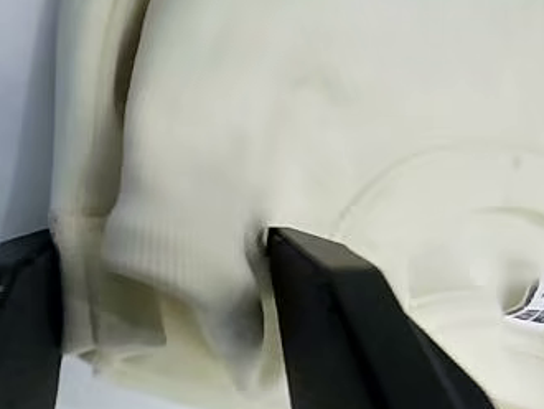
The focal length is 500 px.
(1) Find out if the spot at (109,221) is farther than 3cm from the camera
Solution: Yes
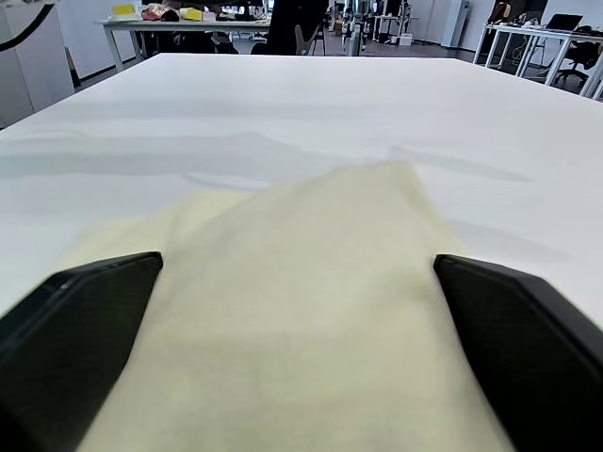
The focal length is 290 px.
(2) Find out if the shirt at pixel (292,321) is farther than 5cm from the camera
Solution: Yes
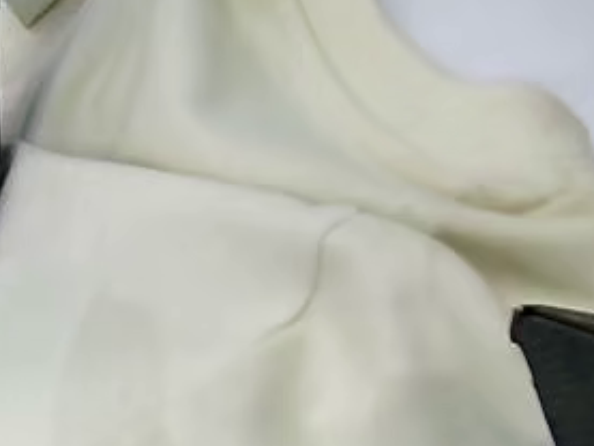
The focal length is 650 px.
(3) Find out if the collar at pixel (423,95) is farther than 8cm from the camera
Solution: Yes
